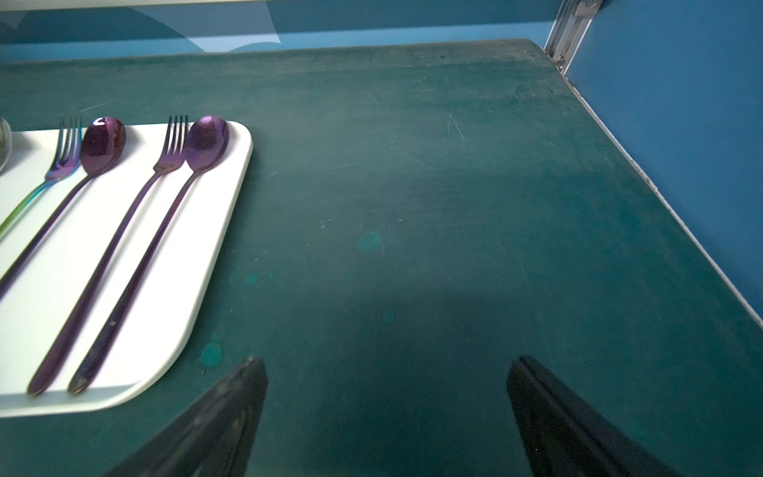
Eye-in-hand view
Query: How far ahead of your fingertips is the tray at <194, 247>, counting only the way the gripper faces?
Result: 11.8 centimeters
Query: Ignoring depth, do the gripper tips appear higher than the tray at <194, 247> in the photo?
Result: no
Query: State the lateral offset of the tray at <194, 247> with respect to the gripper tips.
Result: left 14.5 centimeters
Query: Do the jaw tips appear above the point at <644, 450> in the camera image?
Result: yes
